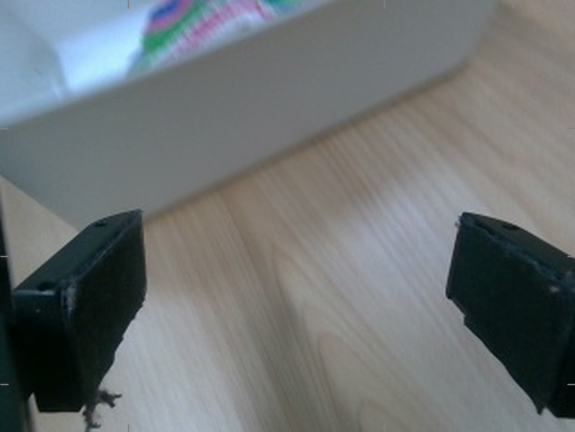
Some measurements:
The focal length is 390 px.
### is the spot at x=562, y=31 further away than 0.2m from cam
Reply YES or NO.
YES

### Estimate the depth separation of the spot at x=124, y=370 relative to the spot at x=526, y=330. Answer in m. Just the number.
0.087

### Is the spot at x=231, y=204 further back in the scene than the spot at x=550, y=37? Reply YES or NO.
NO

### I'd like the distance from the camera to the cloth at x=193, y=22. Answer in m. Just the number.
0.261

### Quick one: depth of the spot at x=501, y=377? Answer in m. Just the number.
0.154

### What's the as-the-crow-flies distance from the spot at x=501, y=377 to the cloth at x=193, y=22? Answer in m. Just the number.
0.264

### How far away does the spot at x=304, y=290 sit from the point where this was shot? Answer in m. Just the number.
0.174

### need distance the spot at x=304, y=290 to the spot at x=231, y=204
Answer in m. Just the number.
0.058

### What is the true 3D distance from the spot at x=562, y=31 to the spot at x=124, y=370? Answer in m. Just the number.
0.300

